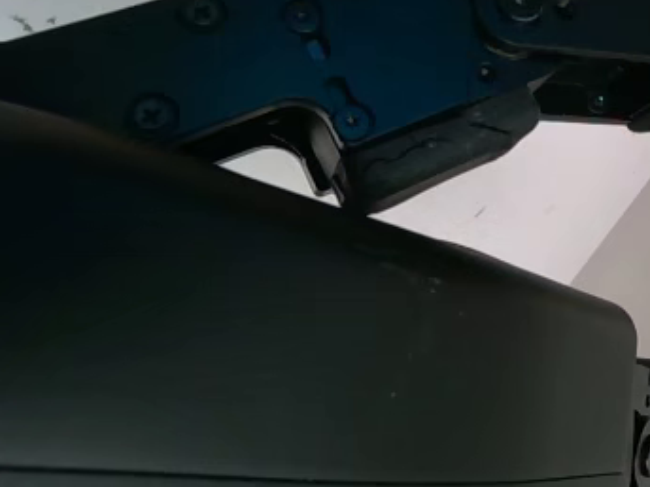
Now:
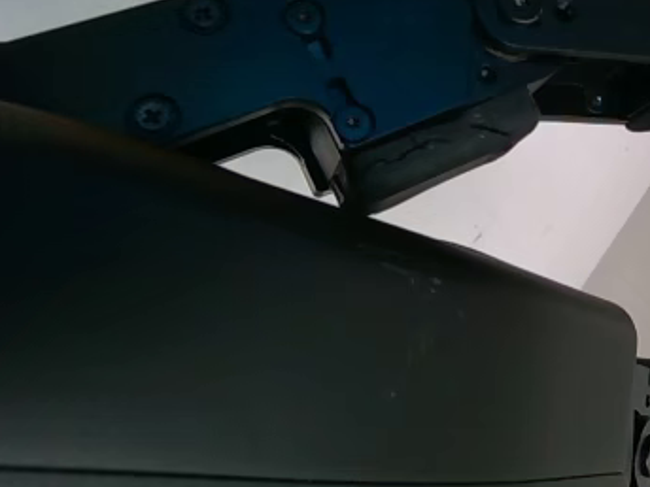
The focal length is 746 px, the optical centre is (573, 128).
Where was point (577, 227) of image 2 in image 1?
[578, 212]
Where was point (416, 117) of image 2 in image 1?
on the gripper
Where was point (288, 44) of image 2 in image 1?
on the gripper
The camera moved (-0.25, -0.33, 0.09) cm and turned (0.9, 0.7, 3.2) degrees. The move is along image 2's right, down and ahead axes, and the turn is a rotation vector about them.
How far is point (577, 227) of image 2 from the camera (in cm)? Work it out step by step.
Match in image 1: (578, 212)
Lens distortion: small
Without the rotation = (578, 212) rotated by (-0.9, -0.7, -3.2) degrees = (574, 224)
Shift in x = 574 - 577 = -3 px, too small to triangulate
Estimated depth ~ 65.3 cm
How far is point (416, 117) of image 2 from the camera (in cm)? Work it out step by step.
Match in image 1: it moves with the camera, so can't triangulate
Estimated depth ~ 8.3 cm
